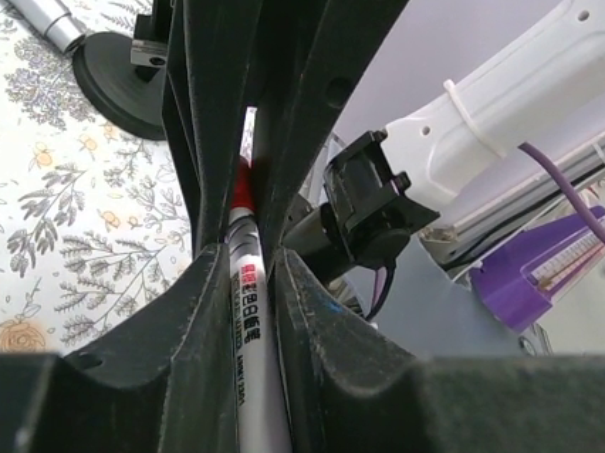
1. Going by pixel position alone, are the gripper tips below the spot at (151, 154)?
yep
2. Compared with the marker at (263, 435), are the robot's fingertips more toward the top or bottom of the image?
top
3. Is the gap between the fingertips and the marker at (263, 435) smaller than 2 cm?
nope
